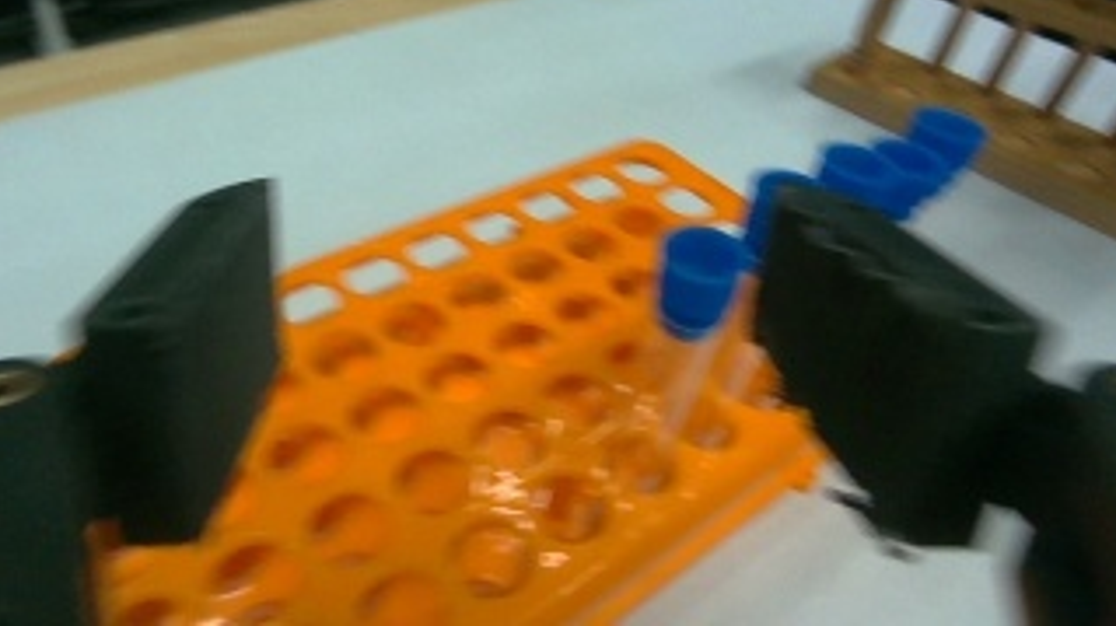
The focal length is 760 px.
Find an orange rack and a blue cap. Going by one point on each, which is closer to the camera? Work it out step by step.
Orange rack: pixel (467, 491), depth ≈ 17.8 cm
Blue cap: pixel (701, 250), depth ≈ 14.6 cm
Compare the depths: 14.6 < 17.8
Closer: blue cap
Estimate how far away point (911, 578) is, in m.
0.215
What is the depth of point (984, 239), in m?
0.338
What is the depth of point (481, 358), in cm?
20.8
